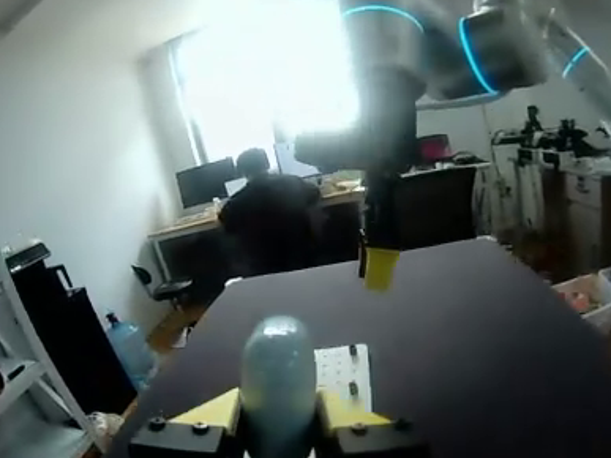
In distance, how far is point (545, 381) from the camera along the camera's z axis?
27.6cm

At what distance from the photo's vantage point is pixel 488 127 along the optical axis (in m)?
2.48

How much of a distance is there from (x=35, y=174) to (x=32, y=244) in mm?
514

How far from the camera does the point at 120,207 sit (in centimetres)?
220.1

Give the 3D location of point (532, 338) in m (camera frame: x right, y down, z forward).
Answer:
(0.311, 0.135, 0.353)

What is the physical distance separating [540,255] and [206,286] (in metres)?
2.68

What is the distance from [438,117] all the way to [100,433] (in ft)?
10.35

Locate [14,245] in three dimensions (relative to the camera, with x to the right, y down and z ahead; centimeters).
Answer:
(-154.4, 3.4, 127.4)

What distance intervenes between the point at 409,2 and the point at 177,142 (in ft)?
9.76

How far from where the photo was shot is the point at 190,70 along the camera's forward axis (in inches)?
107.75

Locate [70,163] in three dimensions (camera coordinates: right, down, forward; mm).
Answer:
(-1537, -487, 1777)

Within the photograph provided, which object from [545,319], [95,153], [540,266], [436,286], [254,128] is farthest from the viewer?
[254,128]

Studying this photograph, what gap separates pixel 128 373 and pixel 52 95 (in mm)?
1912

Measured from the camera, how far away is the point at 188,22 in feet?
7.98

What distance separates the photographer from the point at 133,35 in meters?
2.27

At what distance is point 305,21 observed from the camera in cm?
249.6

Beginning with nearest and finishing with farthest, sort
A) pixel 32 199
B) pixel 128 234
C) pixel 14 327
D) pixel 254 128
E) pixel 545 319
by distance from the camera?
pixel 545 319 → pixel 14 327 → pixel 32 199 → pixel 128 234 → pixel 254 128

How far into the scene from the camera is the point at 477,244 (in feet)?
2.35

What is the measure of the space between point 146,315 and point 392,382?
7.604 ft

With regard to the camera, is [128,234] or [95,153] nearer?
[95,153]

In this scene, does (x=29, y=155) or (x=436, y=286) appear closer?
(x=436, y=286)

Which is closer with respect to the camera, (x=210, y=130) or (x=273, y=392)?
(x=273, y=392)

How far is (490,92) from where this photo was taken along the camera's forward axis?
0.34 m
